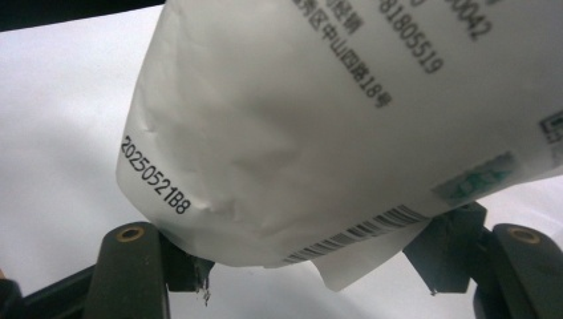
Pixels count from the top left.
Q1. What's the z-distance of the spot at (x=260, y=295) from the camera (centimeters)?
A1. 12.9 centimeters

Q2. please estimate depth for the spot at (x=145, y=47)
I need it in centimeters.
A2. 30.3 centimeters

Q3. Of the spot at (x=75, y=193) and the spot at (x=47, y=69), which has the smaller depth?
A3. The spot at (x=75, y=193)

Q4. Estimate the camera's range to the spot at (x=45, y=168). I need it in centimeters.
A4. 17.4 centimeters

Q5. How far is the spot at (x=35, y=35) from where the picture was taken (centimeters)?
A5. 30.1 centimeters

